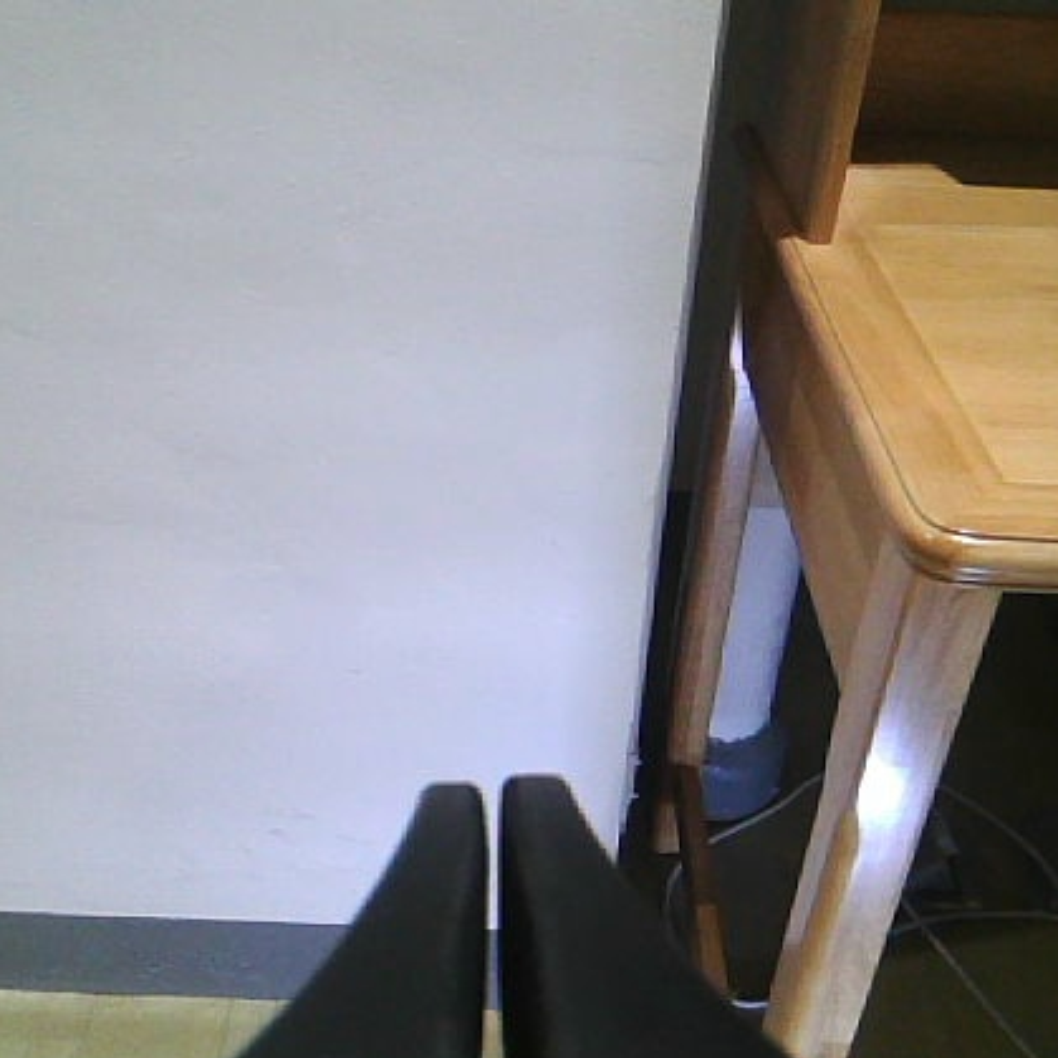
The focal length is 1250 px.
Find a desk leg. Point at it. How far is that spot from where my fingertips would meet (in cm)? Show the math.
Where the fingertips would meet: at (493, 864), depth ≈ 12.0 cm
Desk leg: at (917, 642), depth ≈ 53.6 cm
Ahead = object depth - fingertip depth = 53.6 - 12.0 = 41.6 cm
Right of the fingertips ≈ 18.2 cm
Down from the fingertips ≈ 0.9 cm
Total distance = √(ahead² + right² + down²) = √(41.6² + 18.2² + 0.9²) = 45.4 cm
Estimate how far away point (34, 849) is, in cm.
105.1
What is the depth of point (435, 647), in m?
0.910
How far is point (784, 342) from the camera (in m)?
0.723
